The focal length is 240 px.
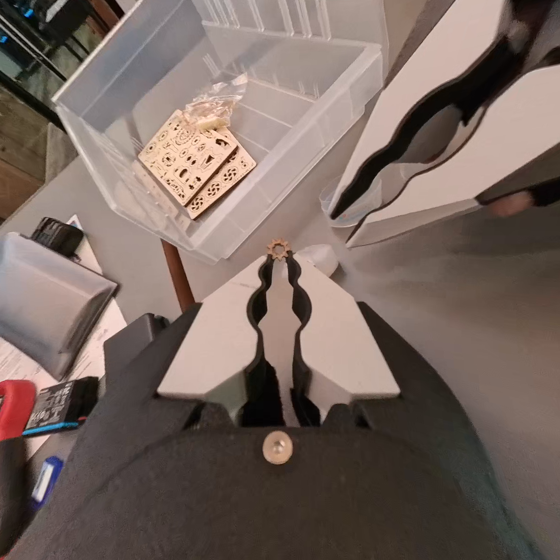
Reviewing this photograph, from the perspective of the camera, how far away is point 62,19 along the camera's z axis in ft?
3.70

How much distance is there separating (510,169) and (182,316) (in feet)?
0.41

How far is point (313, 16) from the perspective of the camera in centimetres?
19.1

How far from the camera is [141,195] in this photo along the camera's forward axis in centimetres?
19.7

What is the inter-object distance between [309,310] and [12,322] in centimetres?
36.5

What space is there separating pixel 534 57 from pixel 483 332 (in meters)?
0.12

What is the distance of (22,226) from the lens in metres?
0.44

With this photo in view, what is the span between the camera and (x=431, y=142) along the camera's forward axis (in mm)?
134

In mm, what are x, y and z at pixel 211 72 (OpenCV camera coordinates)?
(-99, -299, 348)

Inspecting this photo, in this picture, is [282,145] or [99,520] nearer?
[99,520]

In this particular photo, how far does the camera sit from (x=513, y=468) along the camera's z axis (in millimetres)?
113

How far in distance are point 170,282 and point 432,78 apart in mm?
242

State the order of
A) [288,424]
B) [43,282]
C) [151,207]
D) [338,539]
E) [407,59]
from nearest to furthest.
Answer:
[338,539] → [407,59] → [288,424] → [151,207] → [43,282]

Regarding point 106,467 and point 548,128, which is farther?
point 548,128

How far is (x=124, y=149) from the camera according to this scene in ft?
1.08

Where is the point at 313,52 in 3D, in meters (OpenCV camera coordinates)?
(0.030, -0.202, 0.214)

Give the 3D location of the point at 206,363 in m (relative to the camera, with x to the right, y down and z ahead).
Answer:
(-0.022, 0.025, 0.071)

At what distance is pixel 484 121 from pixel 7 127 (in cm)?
388.8

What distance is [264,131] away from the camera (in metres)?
0.27

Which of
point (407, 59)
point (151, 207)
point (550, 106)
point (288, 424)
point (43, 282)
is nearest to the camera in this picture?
point (550, 106)

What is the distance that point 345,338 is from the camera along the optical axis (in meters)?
0.08

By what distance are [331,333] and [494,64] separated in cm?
11.6

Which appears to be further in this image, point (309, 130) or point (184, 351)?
point (309, 130)
